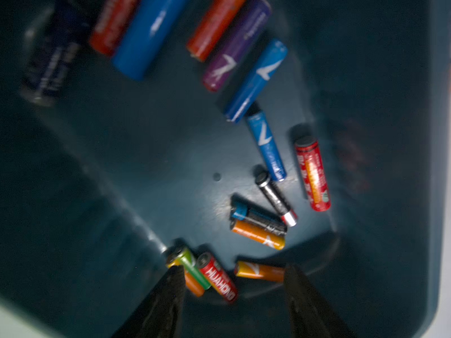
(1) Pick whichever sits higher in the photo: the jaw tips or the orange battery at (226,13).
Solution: The orange battery at (226,13)
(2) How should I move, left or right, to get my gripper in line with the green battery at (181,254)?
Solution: Left
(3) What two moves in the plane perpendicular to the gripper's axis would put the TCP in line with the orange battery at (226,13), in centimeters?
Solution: Left by 0.5 centimeters and up by 10.7 centimeters
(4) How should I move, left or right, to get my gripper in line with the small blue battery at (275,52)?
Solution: Right
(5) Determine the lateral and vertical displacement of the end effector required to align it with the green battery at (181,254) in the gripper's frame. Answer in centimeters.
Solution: Left by 4.2 centimeters and down by 3.2 centimeters
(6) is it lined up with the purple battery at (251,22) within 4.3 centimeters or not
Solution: No
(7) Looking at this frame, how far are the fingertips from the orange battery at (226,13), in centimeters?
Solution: 11.5 centimeters
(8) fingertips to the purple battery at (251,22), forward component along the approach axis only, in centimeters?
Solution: 4.2 centimeters
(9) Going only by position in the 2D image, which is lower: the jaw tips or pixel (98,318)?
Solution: Pixel (98,318)
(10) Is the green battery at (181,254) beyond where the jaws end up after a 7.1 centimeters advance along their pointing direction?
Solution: No
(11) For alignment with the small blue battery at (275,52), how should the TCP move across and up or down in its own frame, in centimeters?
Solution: Right by 1.9 centimeters and up by 9.3 centimeters
